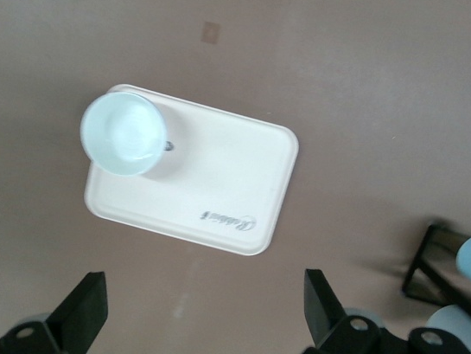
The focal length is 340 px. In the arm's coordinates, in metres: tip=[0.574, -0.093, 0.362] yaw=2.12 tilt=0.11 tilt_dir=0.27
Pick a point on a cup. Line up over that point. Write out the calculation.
Cup: at (123, 128)
Going straight down, the gripper lands at: (228, 143)
Offset right in the picture ≈ -0.158 m
Offset up in the picture ≈ 0.029 m
Picture right, in the arm's axes = (cos(yaw), sin(yaw)) = (cos(2.12), sin(2.12)) = (-0.522, 0.853)
Picture up, in the arm's axes = (-sin(yaw), cos(yaw)) = (-0.853, -0.522)
Move = offset right × picture right + offset up × picture up = -0.158 × (-0.522, 0.853) + 0.029 × (-0.853, -0.522) = (0.058, -0.150) m
New position = tip + move = (0.574, -0.093) + (0.058, -0.150) = (0.632, -0.243) m
Length of the move = √(0.058² + (-0.150)²) = 0.161 m
Lined up before moving (within 0.02 m)? 0.161 ≥ 0.02, so no
